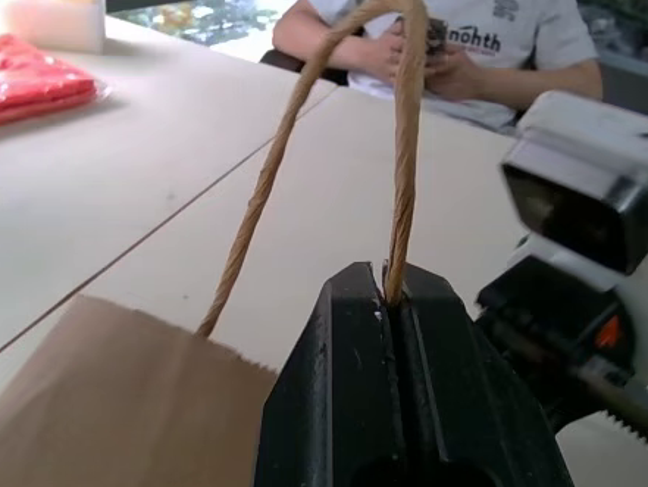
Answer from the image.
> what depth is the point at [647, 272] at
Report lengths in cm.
20.0 cm
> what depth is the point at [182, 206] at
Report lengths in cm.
45.6 cm
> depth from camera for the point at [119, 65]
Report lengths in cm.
69.1 cm
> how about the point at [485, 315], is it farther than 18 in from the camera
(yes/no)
No
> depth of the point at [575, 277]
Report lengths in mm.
208 mm
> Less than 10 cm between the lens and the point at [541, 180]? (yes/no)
No
